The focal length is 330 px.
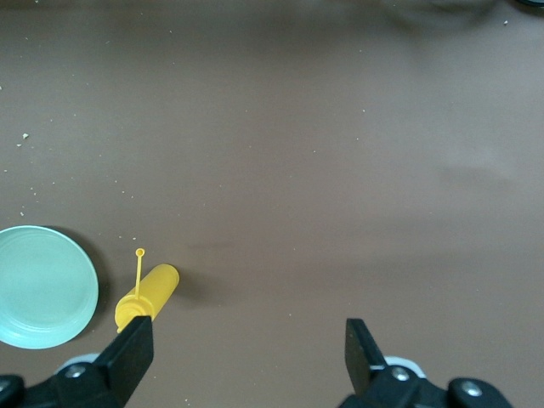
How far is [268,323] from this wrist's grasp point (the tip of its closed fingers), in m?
0.416

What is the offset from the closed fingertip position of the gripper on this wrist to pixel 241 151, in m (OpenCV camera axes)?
(-0.041, -0.145, 0.361)

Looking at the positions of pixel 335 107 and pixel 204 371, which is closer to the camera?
pixel 335 107

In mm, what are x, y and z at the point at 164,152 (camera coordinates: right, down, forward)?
(-173, -84, 519)

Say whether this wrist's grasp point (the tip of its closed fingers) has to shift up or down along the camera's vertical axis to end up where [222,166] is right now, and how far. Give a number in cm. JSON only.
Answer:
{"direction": "up", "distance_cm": 12.2}

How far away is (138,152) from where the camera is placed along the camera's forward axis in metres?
0.517

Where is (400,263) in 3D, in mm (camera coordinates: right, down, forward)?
(215, 99, 557)

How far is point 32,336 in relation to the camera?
0.525m

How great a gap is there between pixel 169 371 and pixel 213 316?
4.88 inches

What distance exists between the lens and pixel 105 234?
527mm

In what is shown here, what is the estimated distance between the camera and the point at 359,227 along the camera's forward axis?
0.547 metres

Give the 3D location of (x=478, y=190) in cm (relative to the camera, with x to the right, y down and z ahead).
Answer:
(34.4, -2.5, 55.1)

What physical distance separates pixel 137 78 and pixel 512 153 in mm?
622

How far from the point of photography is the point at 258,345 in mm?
559

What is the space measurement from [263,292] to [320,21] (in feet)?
1.457

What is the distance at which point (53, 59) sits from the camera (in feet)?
1.629

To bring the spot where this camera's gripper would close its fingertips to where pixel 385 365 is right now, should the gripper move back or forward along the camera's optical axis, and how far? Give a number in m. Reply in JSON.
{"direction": "back", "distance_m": 0.051}

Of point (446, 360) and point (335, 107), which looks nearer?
point (335, 107)

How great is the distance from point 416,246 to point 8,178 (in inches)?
26.33

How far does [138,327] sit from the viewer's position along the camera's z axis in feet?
0.446

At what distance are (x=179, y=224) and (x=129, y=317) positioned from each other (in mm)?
174

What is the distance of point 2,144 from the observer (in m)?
0.505

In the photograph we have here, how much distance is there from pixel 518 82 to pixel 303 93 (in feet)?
1.167

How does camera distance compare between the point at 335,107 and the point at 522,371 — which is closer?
the point at 335,107

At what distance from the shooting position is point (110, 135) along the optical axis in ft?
1.679
